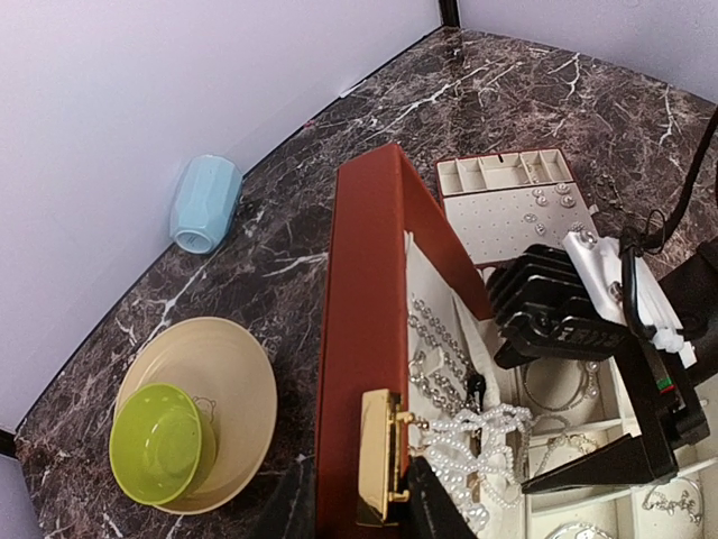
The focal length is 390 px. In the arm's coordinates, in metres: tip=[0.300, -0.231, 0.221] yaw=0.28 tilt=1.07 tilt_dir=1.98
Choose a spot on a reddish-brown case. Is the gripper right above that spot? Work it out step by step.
Reddish-brown case: at (385, 201)
Spot straight below the gripper: (358, 475)
Gap right in the image ≈ 0.014 m
Gap up in the image ≈ 0.084 m
Image right, in the arm's axes = (cos(yaw), sin(yaw)) = (cos(0.28), sin(0.28)) = (0.961, 0.276)
Image up, in the arm's axes = (-sin(yaw), cos(yaw)) = (-0.276, 0.961)
Move = gap right * image right + gap up * image up = 0.014 * (0.961, 0.276) + 0.084 * (-0.276, 0.961) = (-0.010, 0.085) m
Goal = tip + move = (0.300, -0.231) + (-0.010, 0.085) = (0.290, -0.146) m
Distance to move = sqrt((-0.010)^2 + 0.085^2) = 0.086 m
Lined up (within 0.02 m)? 0.086 >= 0.02, so no
